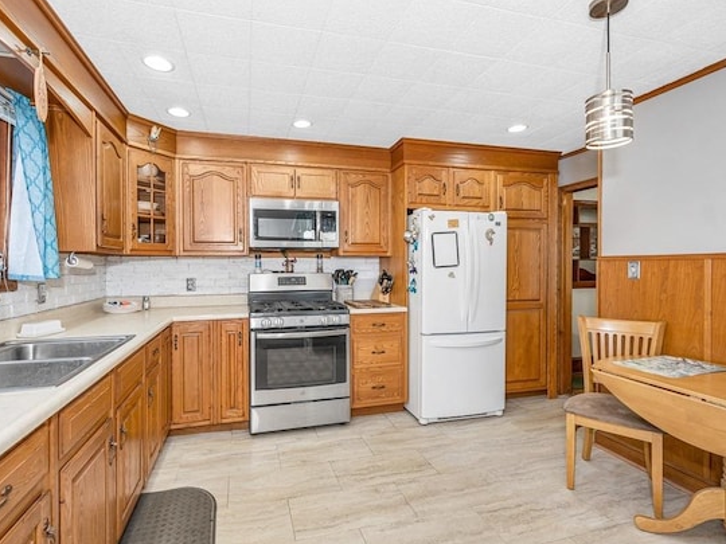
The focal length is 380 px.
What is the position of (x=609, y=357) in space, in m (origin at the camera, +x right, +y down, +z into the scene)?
(1.54, 0.54, 2.45)

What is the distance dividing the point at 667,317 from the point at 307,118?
2.77m

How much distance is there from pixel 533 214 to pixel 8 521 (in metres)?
4.00

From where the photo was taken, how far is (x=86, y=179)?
2254mm

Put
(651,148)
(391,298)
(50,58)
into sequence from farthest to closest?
(391,298) > (651,148) > (50,58)

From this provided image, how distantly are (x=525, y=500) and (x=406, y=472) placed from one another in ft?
2.27

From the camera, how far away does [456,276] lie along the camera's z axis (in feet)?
10.6

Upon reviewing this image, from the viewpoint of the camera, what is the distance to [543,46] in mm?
1978

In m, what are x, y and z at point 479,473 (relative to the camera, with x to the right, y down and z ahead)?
(0.74, 1.29, 2.46)

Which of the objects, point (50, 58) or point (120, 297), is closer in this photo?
point (50, 58)

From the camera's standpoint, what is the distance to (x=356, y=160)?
357cm

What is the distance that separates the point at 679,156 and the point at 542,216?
144cm

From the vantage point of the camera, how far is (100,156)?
2330 mm

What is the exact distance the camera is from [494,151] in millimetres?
3641

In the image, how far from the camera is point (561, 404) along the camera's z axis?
368 cm

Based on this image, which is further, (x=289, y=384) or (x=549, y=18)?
(x=289, y=384)

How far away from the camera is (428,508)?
6.89ft

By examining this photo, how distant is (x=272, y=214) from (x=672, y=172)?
285 centimetres

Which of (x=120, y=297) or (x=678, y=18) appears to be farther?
(x=120, y=297)

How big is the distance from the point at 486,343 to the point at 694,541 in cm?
168

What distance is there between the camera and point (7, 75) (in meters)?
1.73

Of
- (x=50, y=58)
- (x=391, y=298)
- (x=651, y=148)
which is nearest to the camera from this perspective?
(x=50, y=58)

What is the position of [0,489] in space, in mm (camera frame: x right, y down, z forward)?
(-825, 496, 836)
